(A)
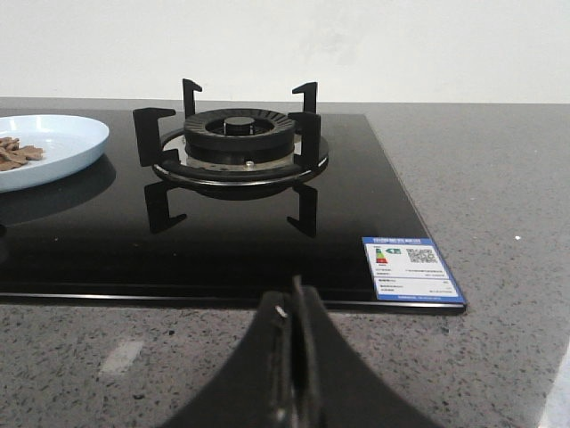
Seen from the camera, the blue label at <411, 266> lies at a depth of 26.2cm.
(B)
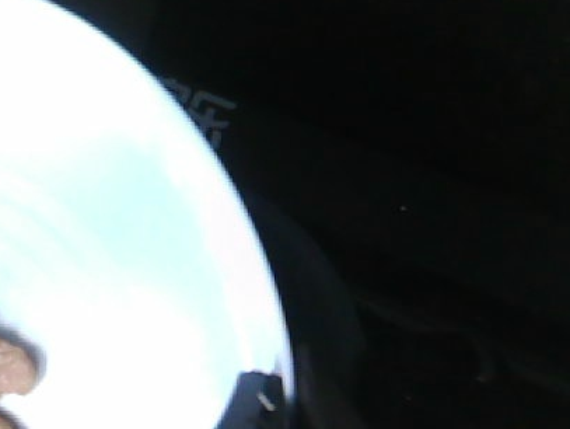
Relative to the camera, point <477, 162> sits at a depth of 18.4cm.
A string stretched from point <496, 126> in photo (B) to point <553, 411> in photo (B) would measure 7.4cm.
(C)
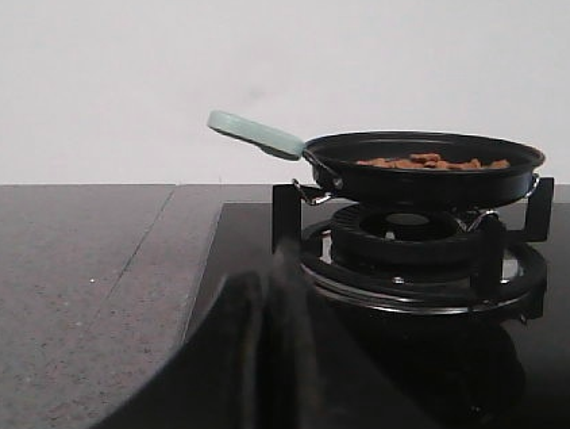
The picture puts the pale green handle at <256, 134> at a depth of 39.5cm.
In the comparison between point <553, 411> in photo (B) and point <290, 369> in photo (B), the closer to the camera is point <290, 369> in photo (B).
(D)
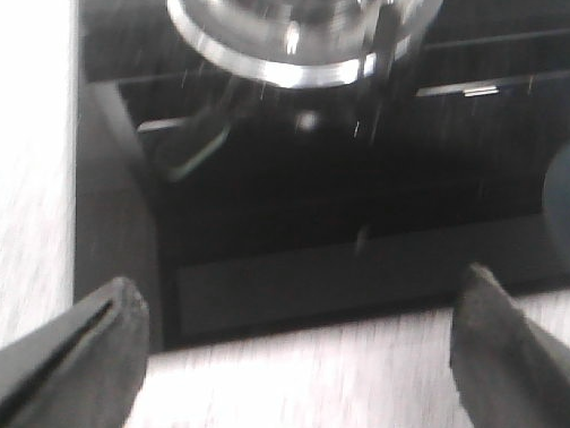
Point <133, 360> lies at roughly 10.6cm from the camera.
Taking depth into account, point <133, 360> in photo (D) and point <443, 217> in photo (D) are 22.1cm apart.
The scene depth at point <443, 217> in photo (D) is 29.4cm.
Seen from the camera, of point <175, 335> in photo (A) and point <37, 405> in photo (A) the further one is point <175, 335> in photo (A).
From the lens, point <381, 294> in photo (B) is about 18.2cm away.
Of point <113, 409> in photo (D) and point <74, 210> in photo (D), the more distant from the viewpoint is point <74, 210> in photo (D).
